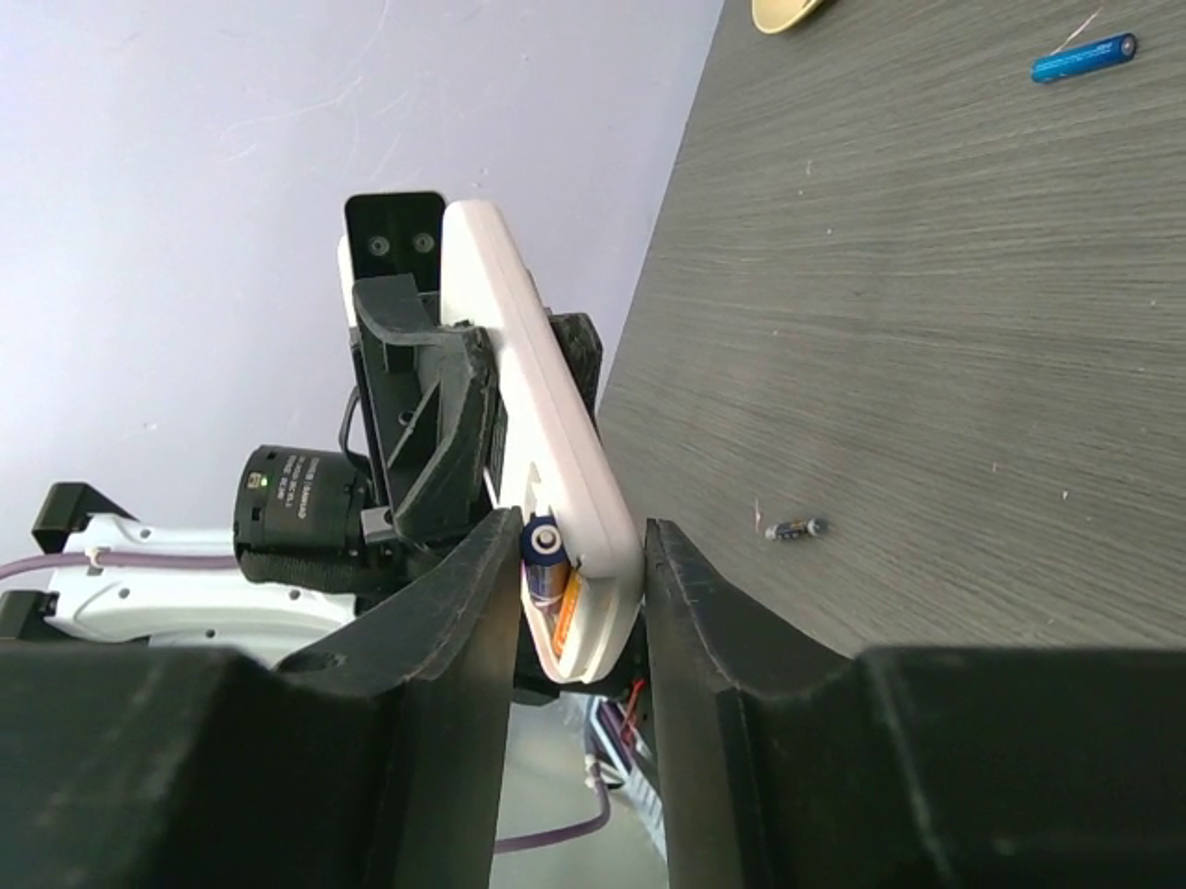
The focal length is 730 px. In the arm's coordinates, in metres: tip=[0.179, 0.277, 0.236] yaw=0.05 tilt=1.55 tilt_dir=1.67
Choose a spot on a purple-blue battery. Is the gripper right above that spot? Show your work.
Purple-blue battery: pixel (1114, 50)
Spot straight below the gripper: (582, 531)
Gap right in the image: about 0.083 m
Gap up in the image: about 0.233 m
Image right, in the arm's axes = (cos(yaw), sin(yaw)) = (cos(0.05), sin(0.05)) = (0.999, 0.050)
Image up, in the arm's axes = (-sin(yaw), cos(yaw)) = (-0.050, 0.999)
Move = gap right * image right + gap up * image up = 0.083 * (0.999, 0.050) + 0.233 * (-0.050, 0.999) = (0.071, 0.237) m
New position = tip + move = (0.179, 0.277) + (0.071, 0.237) = (0.250, 0.514) m
Distance to move = sqrt(0.071^2 + 0.237^2) = 0.247 m
Lined up (within 0.02 m)? 0.247 >= 0.02, so no
